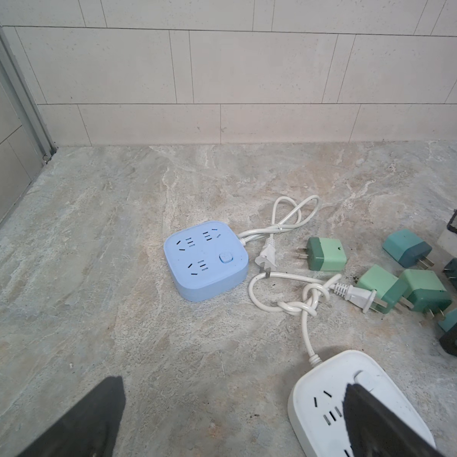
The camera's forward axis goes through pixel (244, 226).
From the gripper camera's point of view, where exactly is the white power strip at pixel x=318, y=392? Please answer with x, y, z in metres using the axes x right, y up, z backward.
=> (0.076, -0.125, -0.228)
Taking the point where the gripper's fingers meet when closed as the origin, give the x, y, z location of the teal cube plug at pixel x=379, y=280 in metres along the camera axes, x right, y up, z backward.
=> (0.183, 0.007, -0.224)
